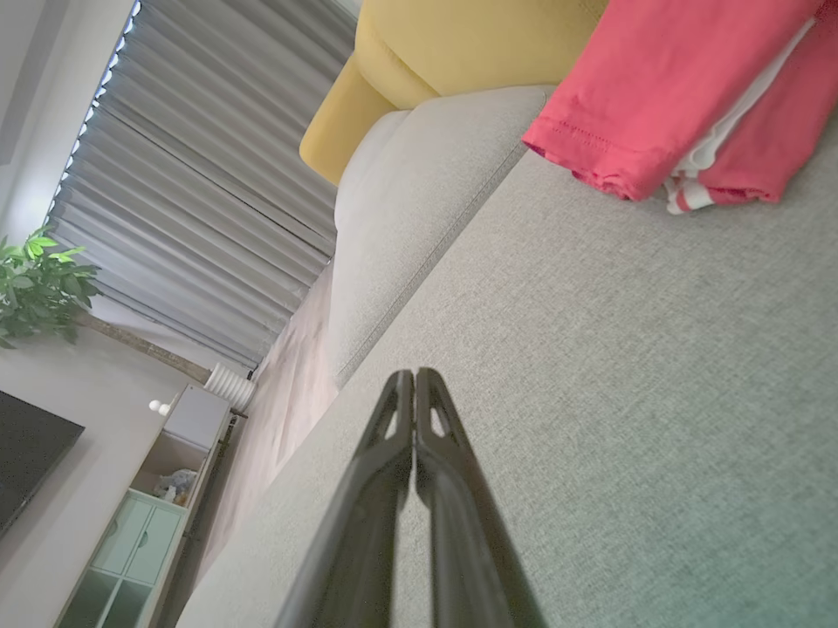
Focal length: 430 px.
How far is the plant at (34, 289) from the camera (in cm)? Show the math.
True size ≈ 68.7 cm
Edge pixels: (30, 234), (39, 335)
Size in pixels = √((39 - 30)² + (335 - 234)²) = 101 px
Depth = focal length × true size / size in pixels = 430 × 68.7 / 101 = 292.5 cm
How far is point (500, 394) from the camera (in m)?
0.22
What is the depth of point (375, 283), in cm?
66.5
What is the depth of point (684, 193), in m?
0.18
